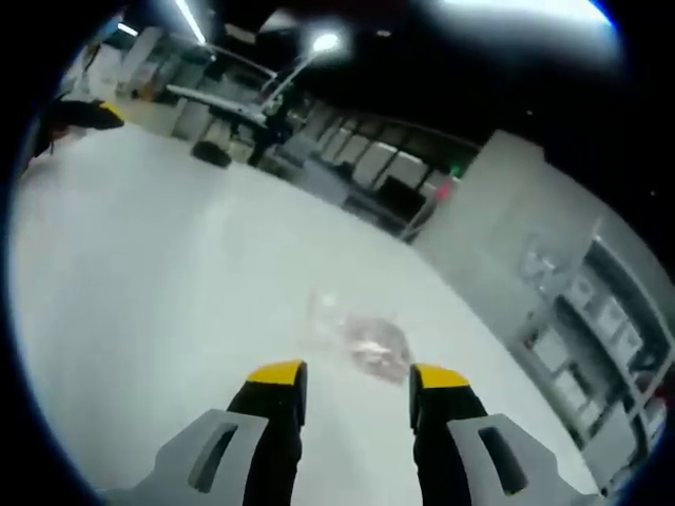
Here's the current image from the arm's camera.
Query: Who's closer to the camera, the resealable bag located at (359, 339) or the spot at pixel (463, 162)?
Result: the resealable bag located at (359, 339)
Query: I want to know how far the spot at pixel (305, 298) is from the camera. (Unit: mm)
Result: 234 millimetres
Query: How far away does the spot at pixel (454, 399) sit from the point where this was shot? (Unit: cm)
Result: 6.8 centimetres
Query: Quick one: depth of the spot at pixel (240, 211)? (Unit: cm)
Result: 29.6 centimetres
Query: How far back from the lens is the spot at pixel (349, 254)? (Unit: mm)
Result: 433 millimetres
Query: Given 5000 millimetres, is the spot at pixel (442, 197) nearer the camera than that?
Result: yep
